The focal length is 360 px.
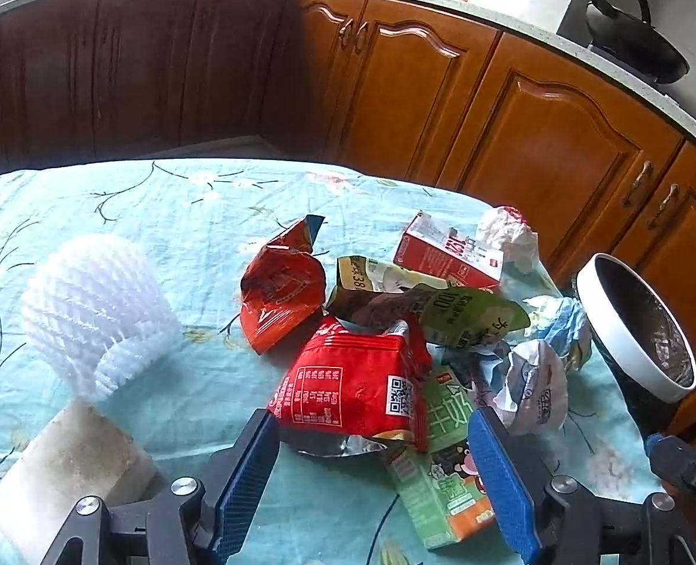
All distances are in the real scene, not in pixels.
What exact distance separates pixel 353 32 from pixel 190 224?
953 mm

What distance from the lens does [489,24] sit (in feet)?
2.16

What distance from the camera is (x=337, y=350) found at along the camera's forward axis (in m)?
0.18

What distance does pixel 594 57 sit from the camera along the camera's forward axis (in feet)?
1.71

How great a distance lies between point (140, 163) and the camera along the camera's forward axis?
1.179ft

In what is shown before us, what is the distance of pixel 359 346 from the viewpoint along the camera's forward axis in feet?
0.60

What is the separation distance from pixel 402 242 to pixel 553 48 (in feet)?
2.13

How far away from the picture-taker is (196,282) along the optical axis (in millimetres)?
258

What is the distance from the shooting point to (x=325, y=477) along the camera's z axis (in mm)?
177

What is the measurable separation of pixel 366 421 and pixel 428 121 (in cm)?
88.3

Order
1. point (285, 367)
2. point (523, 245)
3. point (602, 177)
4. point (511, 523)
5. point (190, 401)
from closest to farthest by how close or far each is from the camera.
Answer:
point (511, 523) → point (190, 401) → point (285, 367) → point (523, 245) → point (602, 177)

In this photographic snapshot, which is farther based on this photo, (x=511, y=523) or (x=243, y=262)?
(x=243, y=262)

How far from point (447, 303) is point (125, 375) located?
187mm

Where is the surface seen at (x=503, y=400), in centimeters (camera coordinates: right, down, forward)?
(8.5, 6.4, 18.6)

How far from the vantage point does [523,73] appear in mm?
653

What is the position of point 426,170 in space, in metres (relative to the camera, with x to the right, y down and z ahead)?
(0.201, -0.297, 0.935)

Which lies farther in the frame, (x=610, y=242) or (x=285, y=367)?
(x=610, y=242)

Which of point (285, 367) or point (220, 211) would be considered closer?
point (285, 367)

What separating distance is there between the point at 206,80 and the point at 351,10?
0.57 m

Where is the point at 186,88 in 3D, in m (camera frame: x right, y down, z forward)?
(-0.581, -0.702, 1.117)

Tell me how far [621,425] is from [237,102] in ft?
4.89

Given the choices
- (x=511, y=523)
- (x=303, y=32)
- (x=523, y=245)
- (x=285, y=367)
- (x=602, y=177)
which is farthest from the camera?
(x=303, y=32)

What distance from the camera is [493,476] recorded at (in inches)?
3.38
